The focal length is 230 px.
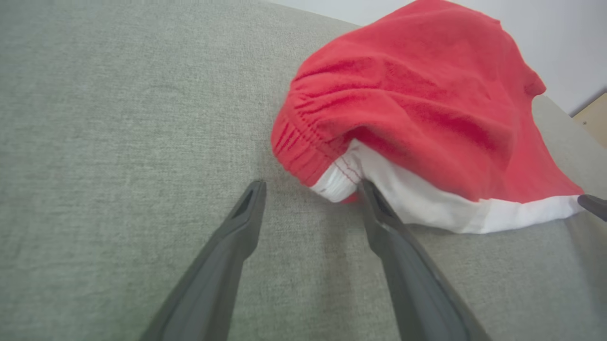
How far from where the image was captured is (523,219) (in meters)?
0.167

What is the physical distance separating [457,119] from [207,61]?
16.4 cm

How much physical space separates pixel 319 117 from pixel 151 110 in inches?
3.89

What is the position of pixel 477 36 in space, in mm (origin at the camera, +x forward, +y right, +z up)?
(154, 120, 100)

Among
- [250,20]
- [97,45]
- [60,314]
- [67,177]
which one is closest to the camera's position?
[60,314]

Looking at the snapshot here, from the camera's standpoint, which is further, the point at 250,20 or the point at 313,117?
the point at 250,20

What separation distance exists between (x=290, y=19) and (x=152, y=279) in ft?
0.945

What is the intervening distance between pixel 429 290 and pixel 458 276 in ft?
0.304

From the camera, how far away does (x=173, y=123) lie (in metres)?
0.124

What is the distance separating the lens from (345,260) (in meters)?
0.114

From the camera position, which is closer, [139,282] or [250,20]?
[139,282]

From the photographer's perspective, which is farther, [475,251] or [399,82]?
[475,251]

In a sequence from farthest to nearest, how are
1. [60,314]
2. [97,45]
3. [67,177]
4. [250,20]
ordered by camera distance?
[250,20]
[97,45]
[67,177]
[60,314]

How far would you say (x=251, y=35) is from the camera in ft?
0.664

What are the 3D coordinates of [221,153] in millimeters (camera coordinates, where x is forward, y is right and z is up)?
(123, -45, 14)

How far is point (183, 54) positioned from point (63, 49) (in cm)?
7.2

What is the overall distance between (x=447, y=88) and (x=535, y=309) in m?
0.150

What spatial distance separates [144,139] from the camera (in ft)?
0.375

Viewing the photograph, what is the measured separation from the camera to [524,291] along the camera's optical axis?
0.460ft

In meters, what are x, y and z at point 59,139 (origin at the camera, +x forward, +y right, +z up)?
(0.102, -0.116, 0.019)

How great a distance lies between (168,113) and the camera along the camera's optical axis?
127 millimetres

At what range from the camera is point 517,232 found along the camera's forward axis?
165 millimetres

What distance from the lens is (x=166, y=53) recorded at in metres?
0.155
